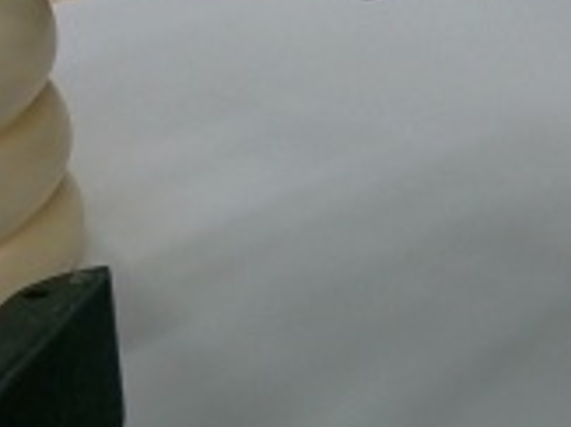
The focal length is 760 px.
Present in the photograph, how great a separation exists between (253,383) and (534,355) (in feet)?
0.306

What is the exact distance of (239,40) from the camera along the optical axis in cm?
42.3

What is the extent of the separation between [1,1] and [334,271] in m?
0.137

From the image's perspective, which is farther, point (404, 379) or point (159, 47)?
point (159, 47)

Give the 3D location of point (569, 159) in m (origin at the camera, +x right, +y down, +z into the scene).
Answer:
(0.132, -0.025, 0.345)

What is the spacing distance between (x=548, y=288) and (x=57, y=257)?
170 mm

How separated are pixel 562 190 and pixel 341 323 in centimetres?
13.3

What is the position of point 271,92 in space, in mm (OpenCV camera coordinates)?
(-6, -59, 378)

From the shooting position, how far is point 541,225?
11.91 inches

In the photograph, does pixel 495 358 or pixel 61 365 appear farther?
pixel 495 358

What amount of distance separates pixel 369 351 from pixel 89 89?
0.200 m

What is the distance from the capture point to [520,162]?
341mm

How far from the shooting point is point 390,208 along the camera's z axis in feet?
1.004

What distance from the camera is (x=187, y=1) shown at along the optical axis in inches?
18.06

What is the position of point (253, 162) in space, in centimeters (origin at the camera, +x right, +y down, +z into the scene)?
(-1.3, -2.1, 32.8)

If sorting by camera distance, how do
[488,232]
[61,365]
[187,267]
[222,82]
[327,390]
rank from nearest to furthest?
[61,365], [327,390], [187,267], [488,232], [222,82]

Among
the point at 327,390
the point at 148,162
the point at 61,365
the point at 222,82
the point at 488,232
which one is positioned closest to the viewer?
the point at 61,365

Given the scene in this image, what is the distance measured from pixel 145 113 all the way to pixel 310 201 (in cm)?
9.6

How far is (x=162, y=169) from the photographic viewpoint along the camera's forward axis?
0.319 metres

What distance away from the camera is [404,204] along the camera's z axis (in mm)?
309

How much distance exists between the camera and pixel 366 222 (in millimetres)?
298

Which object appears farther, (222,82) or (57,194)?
(222,82)

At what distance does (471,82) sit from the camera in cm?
40.1
